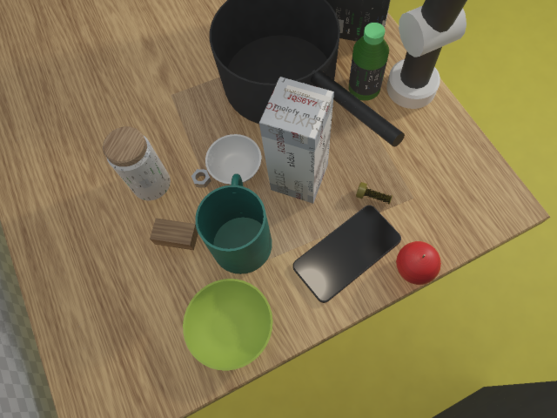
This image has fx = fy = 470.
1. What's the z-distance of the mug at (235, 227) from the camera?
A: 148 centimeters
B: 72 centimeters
B
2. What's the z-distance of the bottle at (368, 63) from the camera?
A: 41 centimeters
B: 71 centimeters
B
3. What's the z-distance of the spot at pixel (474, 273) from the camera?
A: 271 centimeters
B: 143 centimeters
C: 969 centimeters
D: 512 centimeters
B
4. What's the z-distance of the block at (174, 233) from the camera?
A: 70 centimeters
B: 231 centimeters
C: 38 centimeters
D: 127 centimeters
A
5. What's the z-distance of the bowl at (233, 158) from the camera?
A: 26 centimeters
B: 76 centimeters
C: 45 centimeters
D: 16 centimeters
B
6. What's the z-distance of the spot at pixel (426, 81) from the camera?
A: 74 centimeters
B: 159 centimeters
A
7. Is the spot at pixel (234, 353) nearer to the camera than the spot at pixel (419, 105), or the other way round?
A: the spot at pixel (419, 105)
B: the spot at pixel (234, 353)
B
